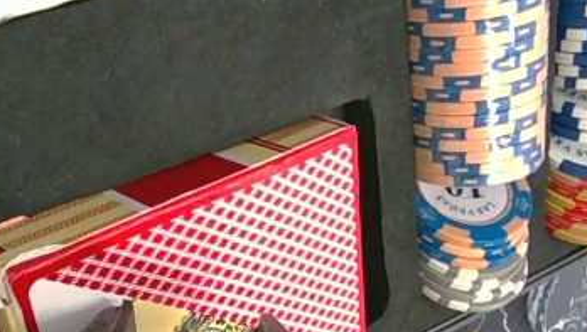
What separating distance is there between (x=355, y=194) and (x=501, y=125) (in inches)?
1.64

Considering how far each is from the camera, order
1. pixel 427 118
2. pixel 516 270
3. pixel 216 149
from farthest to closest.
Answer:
pixel 516 270
pixel 427 118
pixel 216 149

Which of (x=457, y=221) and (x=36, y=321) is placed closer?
(x=36, y=321)

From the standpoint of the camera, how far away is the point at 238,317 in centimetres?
16.7

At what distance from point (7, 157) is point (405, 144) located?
0.340ft

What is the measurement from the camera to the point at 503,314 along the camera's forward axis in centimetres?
33.3

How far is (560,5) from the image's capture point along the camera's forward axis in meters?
0.21

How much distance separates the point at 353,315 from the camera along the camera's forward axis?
19.3 centimetres

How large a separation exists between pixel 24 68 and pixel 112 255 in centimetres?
4.0

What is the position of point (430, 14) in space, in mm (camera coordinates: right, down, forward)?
(32, -36, 183)

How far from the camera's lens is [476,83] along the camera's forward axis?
0.612ft

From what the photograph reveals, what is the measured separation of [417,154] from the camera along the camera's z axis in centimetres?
20.1

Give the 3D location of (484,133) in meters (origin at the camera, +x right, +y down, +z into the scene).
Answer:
(0.047, -0.007, 0.192)

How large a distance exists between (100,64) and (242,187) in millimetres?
39

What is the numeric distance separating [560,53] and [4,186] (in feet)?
0.52

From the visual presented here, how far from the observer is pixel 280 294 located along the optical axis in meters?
0.17

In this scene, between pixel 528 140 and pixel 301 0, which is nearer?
pixel 301 0

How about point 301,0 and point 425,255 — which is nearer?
point 301,0

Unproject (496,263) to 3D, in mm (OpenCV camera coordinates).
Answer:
(57, 28, 214)

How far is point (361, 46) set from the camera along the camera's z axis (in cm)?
18.1

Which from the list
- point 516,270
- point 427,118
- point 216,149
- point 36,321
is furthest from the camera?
point 516,270

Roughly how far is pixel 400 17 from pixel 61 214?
95 millimetres

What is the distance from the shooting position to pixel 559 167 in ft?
0.77
